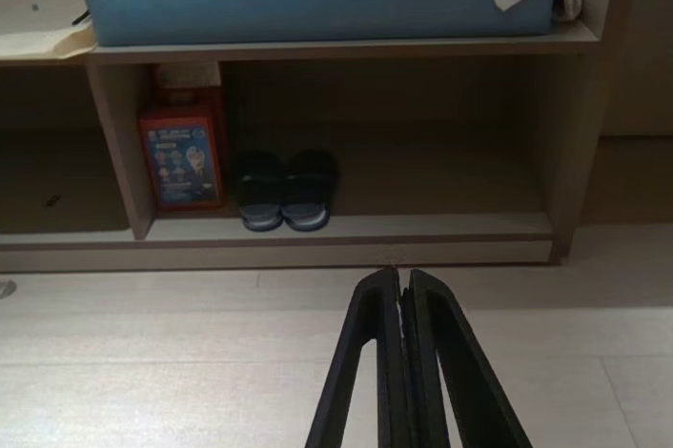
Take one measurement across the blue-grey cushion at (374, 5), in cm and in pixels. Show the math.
True span ~ 69.8 cm
Edges: (89, 5), (551, 5)
Span in pixels = 551 - 89 = 462 px
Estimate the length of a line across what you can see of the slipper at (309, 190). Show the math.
True span ~ 9.4 cm
Edges: (286, 188), (333, 193)
Span in pixels = sqrt((333 - 286)**2 + (193 - 188)**2) = 47 px
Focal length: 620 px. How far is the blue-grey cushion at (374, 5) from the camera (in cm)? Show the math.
Distance = focal length * true span / span in pixels = 620 * 69.8 / 462 = 93.7 cm
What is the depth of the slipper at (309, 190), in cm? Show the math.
Distance = focal length * true span / span in pixels = 620 * 9.4 / 47 = 124.0 cm
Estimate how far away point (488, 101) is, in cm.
151.6
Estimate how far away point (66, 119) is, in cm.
153.4
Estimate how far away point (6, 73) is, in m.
1.438
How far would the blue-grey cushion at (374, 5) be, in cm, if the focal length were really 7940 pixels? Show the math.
Distance = focal length * true span / span in pixels = 7940 * 69.8 / 462 = 1199.6 cm
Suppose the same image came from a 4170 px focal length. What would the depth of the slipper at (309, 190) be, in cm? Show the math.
Distance = focal length * true span / span in pixels = 4170 * 9.4 / 47 = 834.0 cm
